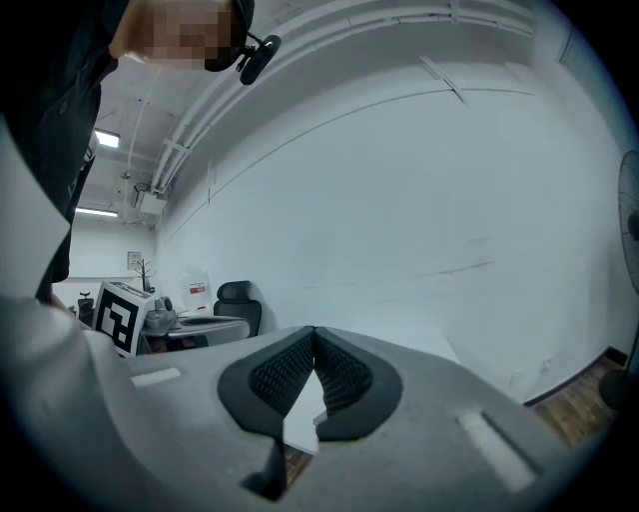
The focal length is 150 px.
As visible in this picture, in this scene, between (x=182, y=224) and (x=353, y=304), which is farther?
(x=182, y=224)

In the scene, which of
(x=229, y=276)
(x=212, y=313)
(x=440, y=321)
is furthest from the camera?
(x=212, y=313)

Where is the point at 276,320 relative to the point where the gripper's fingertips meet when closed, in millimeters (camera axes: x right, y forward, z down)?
(-262, 906, 416)

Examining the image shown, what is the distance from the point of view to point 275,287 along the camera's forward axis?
1015 mm

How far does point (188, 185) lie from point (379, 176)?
2.984 meters

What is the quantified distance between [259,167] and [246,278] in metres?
0.937

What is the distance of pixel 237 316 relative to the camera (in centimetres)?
106.1

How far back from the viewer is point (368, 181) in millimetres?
732

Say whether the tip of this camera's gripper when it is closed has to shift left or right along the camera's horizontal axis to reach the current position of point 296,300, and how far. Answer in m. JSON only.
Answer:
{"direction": "left", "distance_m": 0.106}

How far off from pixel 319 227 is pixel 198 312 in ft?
5.146

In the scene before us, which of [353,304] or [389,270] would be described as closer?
[389,270]

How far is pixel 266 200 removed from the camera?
1077mm

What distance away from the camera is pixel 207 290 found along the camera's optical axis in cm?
151.6

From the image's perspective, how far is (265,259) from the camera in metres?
1.064

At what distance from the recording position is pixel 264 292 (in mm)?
1067

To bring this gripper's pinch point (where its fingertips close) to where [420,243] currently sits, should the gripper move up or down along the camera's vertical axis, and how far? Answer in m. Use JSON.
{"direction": "up", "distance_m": 0.105}

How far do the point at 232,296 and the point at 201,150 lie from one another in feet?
8.615

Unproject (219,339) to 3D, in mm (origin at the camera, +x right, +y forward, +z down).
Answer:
(-114, 150, 102)

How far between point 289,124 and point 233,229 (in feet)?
3.374

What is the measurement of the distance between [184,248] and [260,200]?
73.65 inches

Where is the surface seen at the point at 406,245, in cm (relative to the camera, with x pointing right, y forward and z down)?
(43.8, 64.6, -4.3)

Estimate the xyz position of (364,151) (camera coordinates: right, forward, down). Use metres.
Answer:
(0.290, 0.737, -0.585)

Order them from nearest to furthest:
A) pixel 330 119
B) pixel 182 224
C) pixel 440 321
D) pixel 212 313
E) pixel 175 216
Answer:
pixel 440 321 → pixel 330 119 → pixel 212 313 → pixel 182 224 → pixel 175 216

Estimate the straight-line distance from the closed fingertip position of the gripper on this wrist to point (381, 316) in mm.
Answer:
725

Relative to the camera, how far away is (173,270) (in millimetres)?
2344

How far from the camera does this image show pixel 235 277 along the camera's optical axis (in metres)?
1.245

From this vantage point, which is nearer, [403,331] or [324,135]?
[403,331]
